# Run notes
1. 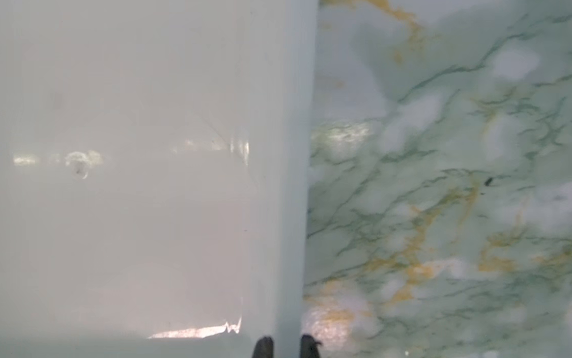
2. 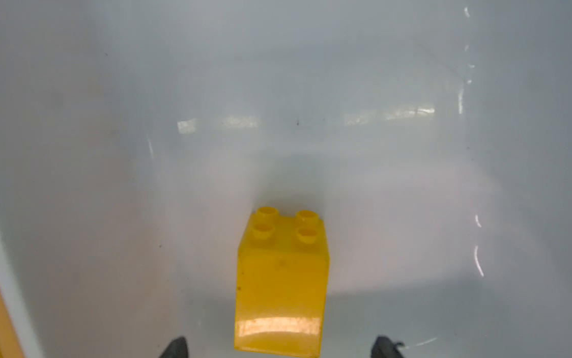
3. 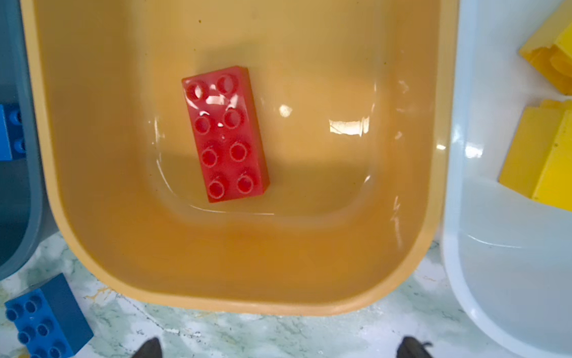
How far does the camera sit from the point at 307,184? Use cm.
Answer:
19.7 cm
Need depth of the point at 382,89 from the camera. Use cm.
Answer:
18.0 cm
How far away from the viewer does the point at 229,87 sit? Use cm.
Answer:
17.0 cm
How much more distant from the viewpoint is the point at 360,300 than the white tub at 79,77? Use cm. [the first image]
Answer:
3.1 cm
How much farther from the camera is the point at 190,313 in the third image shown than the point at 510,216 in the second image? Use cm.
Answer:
9.5 cm
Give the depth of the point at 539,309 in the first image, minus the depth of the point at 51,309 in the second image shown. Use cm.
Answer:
6.4 cm
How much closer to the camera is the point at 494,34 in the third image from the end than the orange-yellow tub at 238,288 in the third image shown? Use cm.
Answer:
2.6 cm
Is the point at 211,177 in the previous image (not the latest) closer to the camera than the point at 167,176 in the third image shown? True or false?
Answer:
True
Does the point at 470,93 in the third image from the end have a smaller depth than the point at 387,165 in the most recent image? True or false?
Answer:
True
